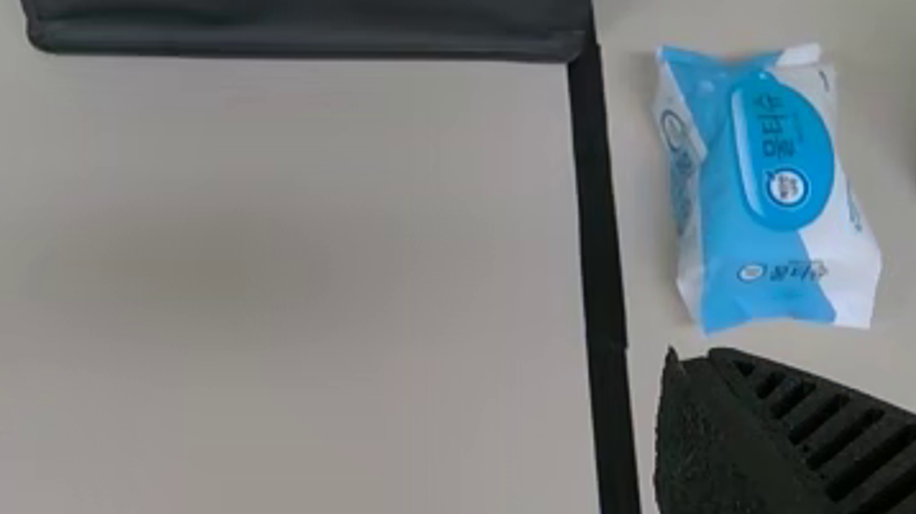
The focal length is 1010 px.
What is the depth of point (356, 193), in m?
0.50
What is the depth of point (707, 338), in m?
0.47
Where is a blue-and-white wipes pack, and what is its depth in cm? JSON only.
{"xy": [779, 241], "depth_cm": 44.1}
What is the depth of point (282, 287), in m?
0.48
